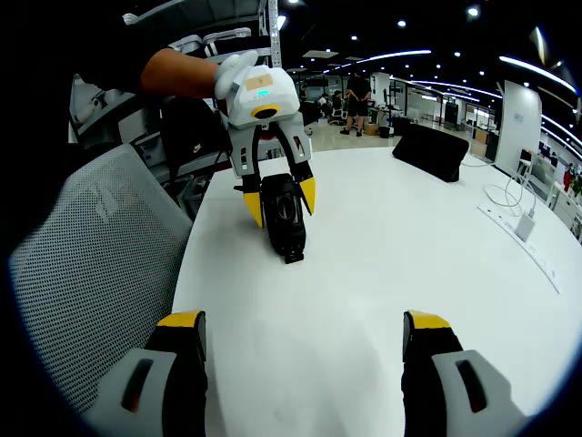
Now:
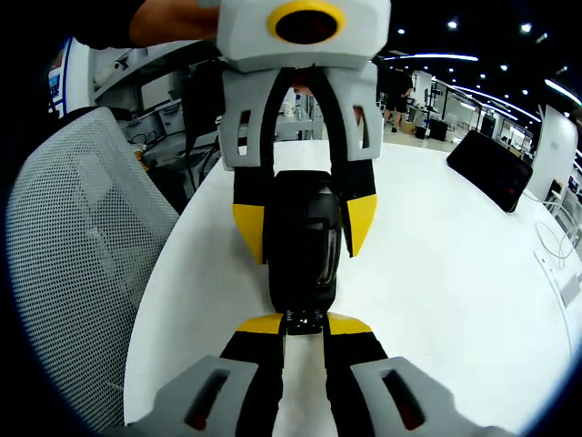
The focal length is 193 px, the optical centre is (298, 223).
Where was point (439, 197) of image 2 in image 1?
[382, 180]
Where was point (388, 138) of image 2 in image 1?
[354, 143]
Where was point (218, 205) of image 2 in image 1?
[222, 209]
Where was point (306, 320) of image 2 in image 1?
[293, 251]
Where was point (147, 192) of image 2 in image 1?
[169, 204]
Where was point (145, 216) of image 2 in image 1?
[171, 221]
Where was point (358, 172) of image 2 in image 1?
[302, 167]
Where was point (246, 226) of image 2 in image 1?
[251, 204]
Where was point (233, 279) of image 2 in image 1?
[244, 245]
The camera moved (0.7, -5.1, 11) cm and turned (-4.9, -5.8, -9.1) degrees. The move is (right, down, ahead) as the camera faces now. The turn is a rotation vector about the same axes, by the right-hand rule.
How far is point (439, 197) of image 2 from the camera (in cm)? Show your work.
In image 1: (382, 180)
Lens distortion: too large to triangulate
Depth ≈ 25.7 cm
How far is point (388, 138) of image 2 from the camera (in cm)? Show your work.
In image 1: (354, 143)
Lens distortion: too large to triangulate
Depth ≈ 316.0 cm
